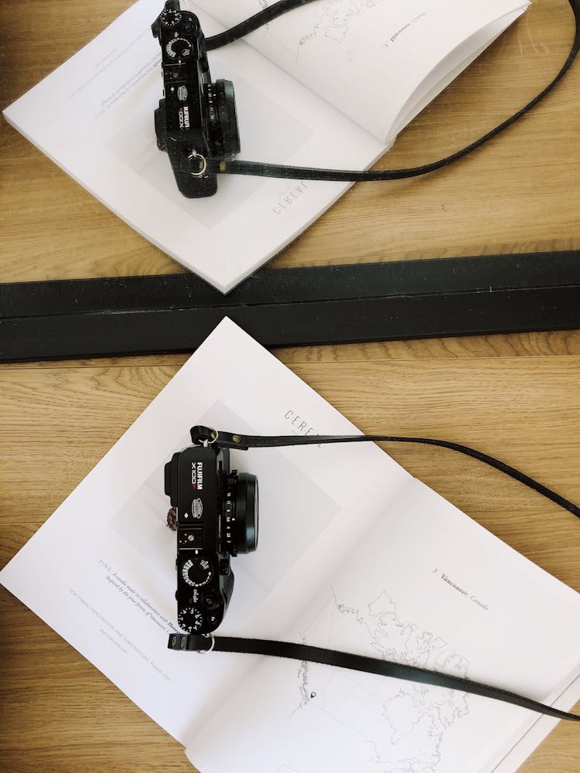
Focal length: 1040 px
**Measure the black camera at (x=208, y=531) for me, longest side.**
approx. 123 millimeters

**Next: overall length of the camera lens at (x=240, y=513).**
approx. 55 millimeters

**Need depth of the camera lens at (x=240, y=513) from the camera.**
approx. 685 millimeters

